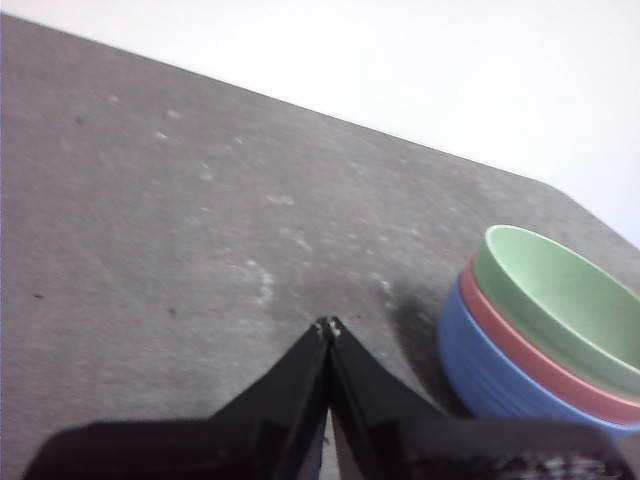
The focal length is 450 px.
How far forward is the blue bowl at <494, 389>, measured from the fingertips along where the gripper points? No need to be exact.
Approx. 0.11 m
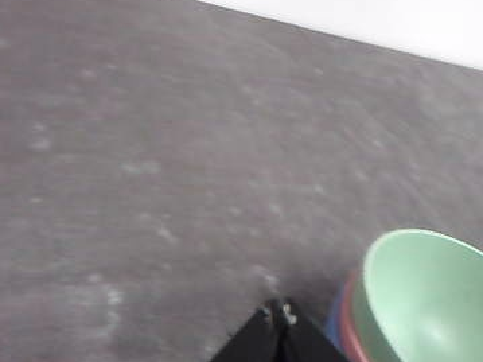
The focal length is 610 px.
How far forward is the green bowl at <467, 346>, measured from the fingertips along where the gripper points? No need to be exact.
Approx. 0.24 m
